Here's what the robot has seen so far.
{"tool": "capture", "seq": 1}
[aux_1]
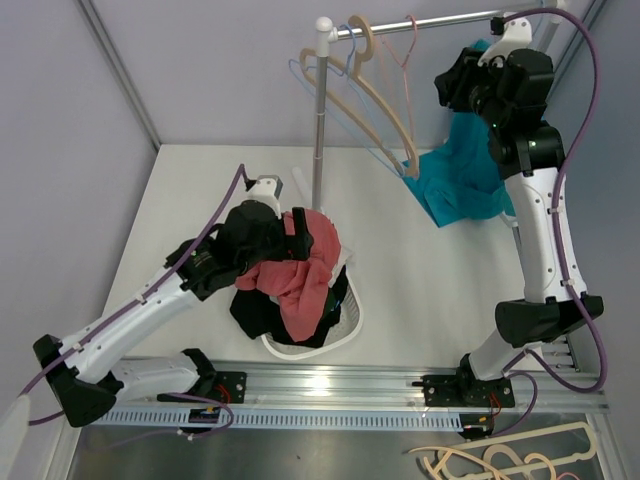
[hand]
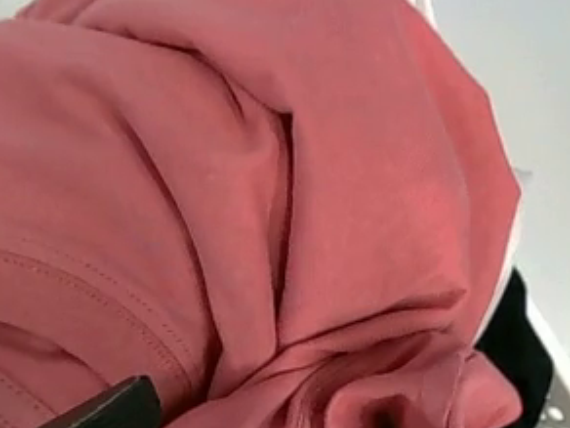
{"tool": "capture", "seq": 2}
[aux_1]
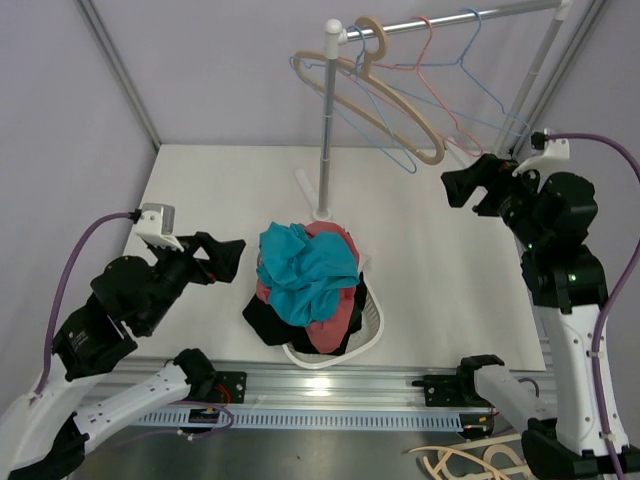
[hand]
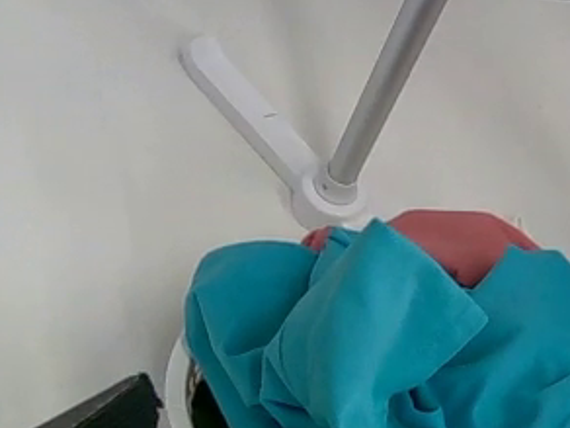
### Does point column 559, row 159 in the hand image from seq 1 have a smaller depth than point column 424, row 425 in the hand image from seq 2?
No

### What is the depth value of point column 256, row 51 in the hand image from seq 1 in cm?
Approximately 22.1 cm

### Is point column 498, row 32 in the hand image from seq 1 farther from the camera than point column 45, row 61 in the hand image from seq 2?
No

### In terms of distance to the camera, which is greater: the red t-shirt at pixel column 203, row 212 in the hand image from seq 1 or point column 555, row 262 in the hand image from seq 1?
Point column 555, row 262 in the hand image from seq 1

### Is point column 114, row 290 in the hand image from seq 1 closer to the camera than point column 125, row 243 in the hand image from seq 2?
Yes

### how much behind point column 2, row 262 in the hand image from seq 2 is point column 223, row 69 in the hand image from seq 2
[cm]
Approximately 13.1 cm

